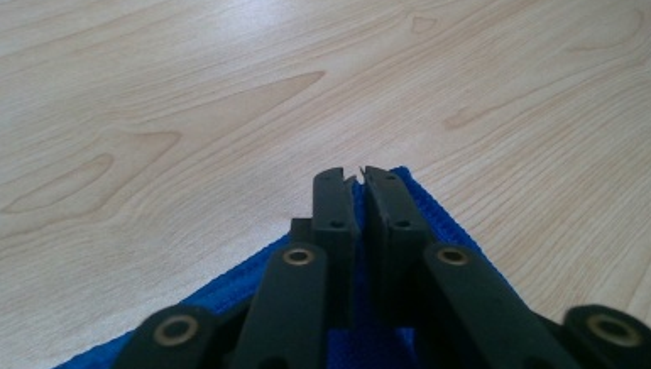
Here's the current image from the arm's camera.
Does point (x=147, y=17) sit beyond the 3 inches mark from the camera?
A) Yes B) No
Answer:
A) Yes
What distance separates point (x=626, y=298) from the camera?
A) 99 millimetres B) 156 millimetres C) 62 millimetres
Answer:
B) 156 millimetres
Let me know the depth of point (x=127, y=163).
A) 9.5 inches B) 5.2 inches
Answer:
B) 5.2 inches
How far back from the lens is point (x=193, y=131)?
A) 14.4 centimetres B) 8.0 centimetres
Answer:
A) 14.4 centimetres
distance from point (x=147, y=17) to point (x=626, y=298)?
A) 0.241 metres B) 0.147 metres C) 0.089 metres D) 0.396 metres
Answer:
A) 0.241 metres
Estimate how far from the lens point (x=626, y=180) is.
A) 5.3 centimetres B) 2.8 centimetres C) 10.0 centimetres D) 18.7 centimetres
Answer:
D) 18.7 centimetres
